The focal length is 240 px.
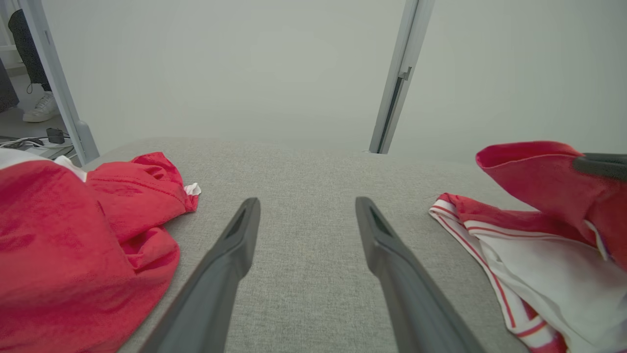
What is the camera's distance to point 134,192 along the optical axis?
21.6 centimetres

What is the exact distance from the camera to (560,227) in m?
0.240

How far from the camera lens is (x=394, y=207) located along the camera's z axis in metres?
0.307

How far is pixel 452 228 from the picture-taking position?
283 mm

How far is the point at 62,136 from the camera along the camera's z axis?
3.632 feet

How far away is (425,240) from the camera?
0.262 m

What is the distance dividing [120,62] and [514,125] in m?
1.215

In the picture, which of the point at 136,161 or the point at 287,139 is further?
the point at 287,139

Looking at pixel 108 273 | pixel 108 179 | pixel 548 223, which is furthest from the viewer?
pixel 548 223

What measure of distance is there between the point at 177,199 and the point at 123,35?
71.3 cm

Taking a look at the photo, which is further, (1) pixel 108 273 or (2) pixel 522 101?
(2) pixel 522 101

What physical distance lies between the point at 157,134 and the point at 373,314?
2.909ft

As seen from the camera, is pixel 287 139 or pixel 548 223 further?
pixel 287 139

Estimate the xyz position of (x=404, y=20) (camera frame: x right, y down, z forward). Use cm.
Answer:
(23.9, -43.8, 62.1)

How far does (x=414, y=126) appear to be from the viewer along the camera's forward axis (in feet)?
2.503

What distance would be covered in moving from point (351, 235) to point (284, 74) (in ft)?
1.952

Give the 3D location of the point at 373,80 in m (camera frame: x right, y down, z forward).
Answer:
(0.177, -0.312, 0.705)

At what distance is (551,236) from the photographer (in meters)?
0.238

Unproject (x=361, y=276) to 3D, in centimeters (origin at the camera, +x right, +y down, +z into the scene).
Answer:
(4.3, 8.1, 21.7)

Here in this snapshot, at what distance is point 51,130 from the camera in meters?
1.043

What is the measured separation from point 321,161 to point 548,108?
79.1cm

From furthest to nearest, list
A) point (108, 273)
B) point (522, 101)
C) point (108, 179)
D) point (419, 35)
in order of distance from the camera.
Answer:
point (522, 101)
point (419, 35)
point (108, 179)
point (108, 273)

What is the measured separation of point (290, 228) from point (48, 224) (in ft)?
0.611
